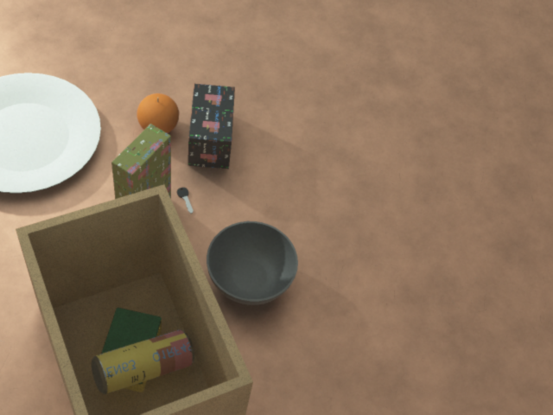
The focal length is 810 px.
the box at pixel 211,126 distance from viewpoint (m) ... 1.3
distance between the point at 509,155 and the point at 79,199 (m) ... 0.8
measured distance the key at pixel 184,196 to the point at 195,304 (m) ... 0.3
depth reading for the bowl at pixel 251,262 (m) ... 1.3
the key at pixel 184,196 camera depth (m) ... 1.3
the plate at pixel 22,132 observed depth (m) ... 1.4
